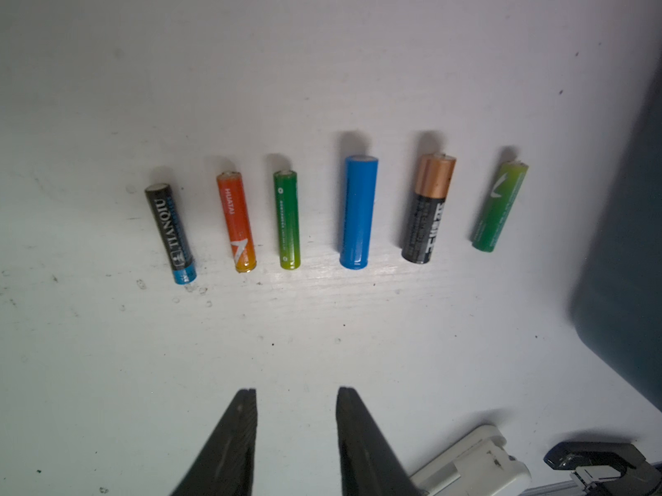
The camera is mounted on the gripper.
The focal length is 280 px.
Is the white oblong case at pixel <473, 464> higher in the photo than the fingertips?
no
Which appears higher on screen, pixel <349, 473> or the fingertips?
the fingertips
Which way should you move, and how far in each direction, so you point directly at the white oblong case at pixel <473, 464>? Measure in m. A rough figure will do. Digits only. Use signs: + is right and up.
(+0.14, -0.16)
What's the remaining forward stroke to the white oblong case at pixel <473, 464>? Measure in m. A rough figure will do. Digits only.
0.06
